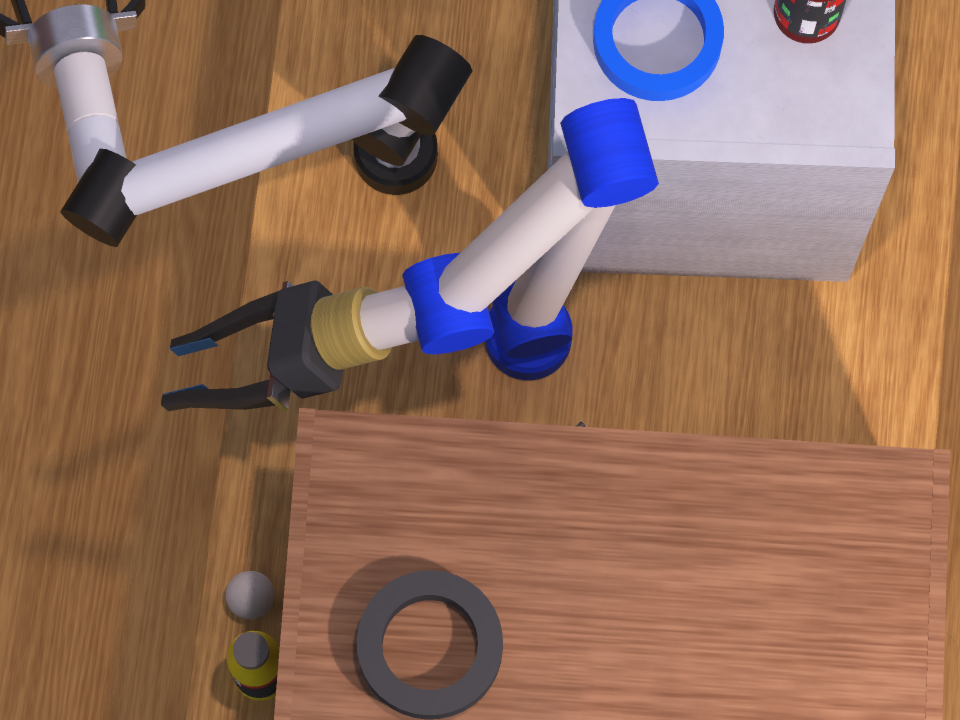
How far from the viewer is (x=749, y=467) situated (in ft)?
8.68

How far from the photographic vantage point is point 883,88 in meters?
2.66

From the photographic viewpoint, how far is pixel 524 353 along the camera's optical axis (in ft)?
9.41

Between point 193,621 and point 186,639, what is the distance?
0.02m

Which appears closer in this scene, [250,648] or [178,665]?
[250,648]

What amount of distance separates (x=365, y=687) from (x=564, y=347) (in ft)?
1.48

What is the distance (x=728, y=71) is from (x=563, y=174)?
249mm

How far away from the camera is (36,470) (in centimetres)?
366.8

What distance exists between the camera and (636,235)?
2853mm

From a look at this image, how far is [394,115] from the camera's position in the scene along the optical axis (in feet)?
9.01

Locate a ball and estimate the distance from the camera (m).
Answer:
[250,595], 2.854 m

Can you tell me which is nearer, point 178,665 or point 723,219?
point 723,219

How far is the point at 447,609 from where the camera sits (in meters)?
2.62

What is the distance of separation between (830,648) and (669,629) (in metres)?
0.13

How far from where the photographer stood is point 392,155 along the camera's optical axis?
2.88 m

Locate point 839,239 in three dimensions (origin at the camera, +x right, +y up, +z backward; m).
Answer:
(0.312, 0.105, -2.842)

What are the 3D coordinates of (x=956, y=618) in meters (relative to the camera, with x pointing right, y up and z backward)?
(0.529, -0.287, -3.629)

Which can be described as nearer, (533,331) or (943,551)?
(943,551)
